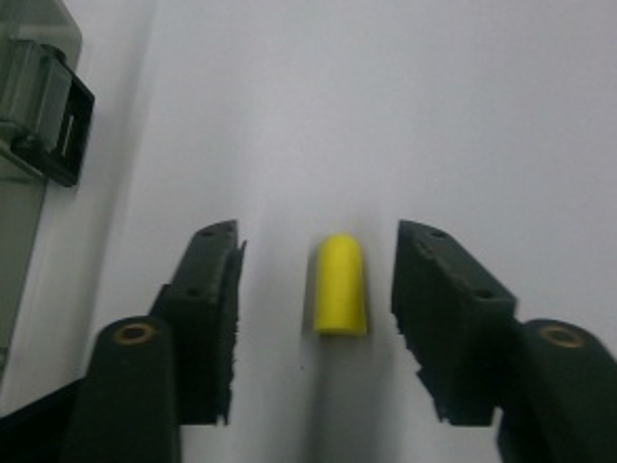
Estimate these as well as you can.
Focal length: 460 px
How far is the spot at pixel 146,440 from me, looking through this camera? Tell me briefly.
=> It's roughly 46 millimetres from the lens.
Estimate the camera's range to the spot at pixel 121,398. Tell me briefly.
=> About 52 millimetres from the camera.
the spot at pixel 514,68 further than 60 millimetres from cam
=> Yep
Please report how much more distance separates the camera from the spot at pixel 403,154 than from the spot at pixel 348,289. Tell me briefly.
=> It's 21 millimetres deeper.
How far is the spot at pixel 146,278 from me, looking through this camera? Tell me briefly.
=> The camera is 119 millimetres from the spot at pixel 146,278.
Estimate the camera's range to the spot at pixel 519,200. Tell me briefly.
=> It's about 130 millimetres away.
